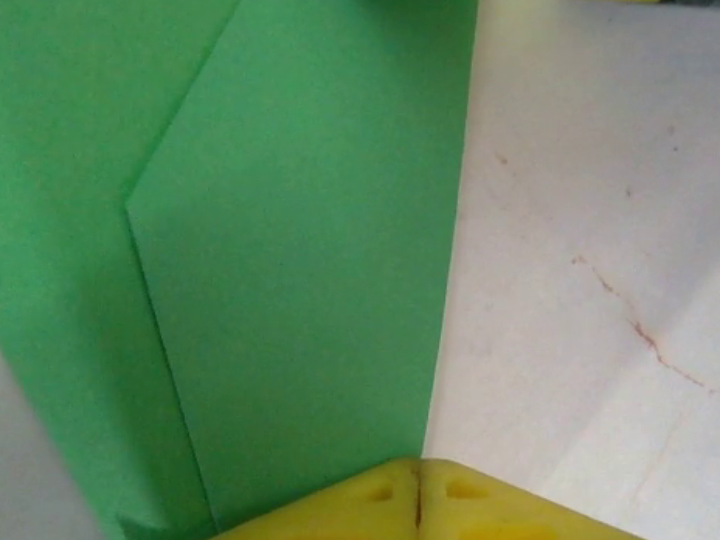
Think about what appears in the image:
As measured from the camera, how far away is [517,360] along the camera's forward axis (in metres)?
0.101

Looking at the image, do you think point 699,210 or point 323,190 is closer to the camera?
point 323,190

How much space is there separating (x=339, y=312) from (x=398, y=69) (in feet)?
0.108

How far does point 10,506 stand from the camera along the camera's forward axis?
0.068m

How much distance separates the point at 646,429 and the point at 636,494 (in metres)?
0.015

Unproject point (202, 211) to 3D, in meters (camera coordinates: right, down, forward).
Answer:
(-0.018, -0.007, 0.070)

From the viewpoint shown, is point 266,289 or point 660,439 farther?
point 660,439

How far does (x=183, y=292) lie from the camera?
0.071m

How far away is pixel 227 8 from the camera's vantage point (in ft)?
0.223

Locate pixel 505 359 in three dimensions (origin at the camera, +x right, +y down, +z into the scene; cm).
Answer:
(2.4, 1.5, 9.9)

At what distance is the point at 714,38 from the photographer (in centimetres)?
11.1

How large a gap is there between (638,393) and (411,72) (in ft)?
0.265

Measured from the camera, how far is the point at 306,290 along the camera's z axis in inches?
3.10

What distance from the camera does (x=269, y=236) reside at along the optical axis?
7.5cm

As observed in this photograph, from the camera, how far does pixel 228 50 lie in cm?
6.9

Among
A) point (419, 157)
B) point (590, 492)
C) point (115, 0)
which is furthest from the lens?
point (590, 492)

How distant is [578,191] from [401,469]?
54 millimetres

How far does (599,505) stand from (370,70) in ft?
0.315

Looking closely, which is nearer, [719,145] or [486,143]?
[486,143]

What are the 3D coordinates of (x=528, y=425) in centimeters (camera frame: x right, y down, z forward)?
(3.0, 2.7, 10.5)

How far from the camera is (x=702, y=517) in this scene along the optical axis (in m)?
0.141

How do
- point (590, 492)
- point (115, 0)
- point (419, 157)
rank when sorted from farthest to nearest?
point (590, 492), point (419, 157), point (115, 0)

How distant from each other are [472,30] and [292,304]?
0.150ft
